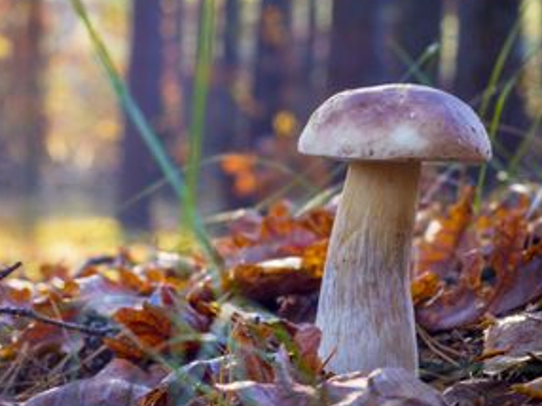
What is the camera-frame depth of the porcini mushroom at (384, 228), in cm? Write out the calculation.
Edge pixels: (408, 83), (408, 373)
Real span across the line of sight ≈ 14.0 cm
Span in the image = 373 - 83 = 290 px
Focal length ≈ 1260 px
Depth = focal length * real span / span in the image = 1260 * 14.0 / 290 = 60.8 cm
